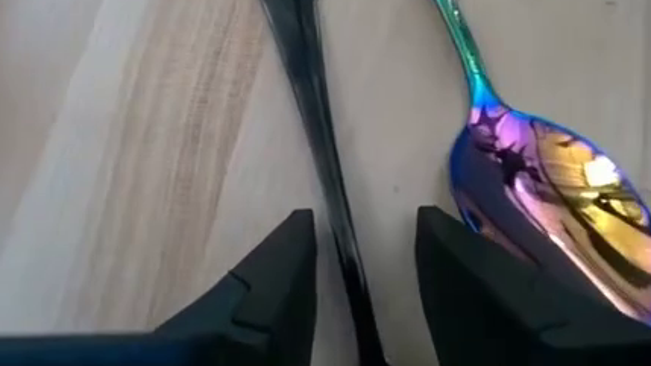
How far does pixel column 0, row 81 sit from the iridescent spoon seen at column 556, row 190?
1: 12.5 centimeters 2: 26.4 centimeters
1
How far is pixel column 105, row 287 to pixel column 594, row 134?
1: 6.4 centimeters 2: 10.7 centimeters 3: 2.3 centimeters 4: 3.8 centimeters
2
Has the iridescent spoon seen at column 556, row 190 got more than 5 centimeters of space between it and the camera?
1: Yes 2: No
1
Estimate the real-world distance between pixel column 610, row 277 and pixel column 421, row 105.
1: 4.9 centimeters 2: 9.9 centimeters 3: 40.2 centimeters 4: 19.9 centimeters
1
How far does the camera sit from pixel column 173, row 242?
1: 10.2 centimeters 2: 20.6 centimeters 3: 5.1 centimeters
1
